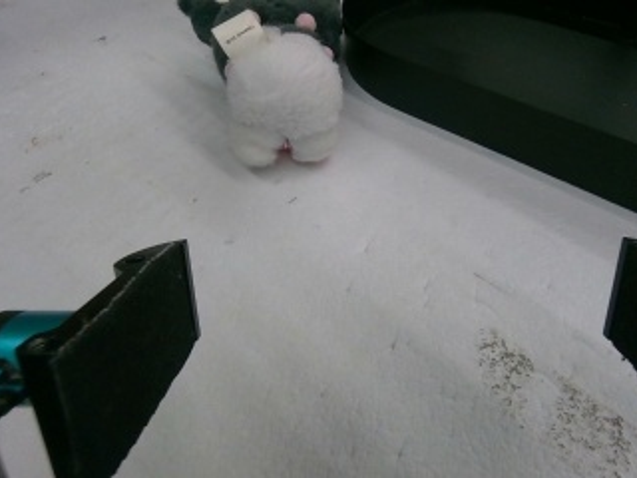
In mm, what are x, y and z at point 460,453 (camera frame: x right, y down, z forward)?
(41, 62, 121)

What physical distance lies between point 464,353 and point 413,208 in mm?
68

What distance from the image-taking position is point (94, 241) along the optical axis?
0.190m

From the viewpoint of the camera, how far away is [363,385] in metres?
0.137

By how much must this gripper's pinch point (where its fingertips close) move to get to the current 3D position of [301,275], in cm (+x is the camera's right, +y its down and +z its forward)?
(-2.4, 0.8, 5.6)

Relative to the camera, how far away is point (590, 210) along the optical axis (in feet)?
0.565

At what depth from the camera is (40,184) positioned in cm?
21.9

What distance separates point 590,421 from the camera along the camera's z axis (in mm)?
122

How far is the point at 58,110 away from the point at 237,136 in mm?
138

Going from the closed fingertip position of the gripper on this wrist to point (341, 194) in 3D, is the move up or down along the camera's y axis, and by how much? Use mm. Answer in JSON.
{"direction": "up", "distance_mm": 26}

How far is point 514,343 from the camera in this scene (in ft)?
0.459

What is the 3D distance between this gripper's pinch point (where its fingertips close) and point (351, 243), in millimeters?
64

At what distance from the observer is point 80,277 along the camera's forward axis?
178mm

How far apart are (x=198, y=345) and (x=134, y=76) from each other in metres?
0.199

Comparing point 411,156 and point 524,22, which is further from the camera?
point 524,22

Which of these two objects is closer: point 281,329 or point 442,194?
point 281,329

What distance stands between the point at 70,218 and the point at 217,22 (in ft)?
0.363

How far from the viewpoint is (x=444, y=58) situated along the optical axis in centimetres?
25.6

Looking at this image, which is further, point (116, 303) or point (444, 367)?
point (444, 367)

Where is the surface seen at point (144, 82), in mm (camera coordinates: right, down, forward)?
(-105, -95, 271)

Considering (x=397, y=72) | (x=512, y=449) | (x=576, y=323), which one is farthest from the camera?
(x=397, y=72)

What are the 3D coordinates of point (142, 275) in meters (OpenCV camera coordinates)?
(-0.029, 0.006, 0.075)

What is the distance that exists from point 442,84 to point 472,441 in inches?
5.97

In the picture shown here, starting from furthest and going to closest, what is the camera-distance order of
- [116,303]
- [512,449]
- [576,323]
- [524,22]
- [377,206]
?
1. [524,22]
2. [377,206]
3. [576,323]
4. [512,449]
5. [116,303]

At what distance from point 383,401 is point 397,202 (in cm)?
8.6

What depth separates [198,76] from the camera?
27.0 cm

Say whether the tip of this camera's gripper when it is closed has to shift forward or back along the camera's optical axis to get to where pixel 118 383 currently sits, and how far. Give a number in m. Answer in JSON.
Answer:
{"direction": "back", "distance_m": 0.044}
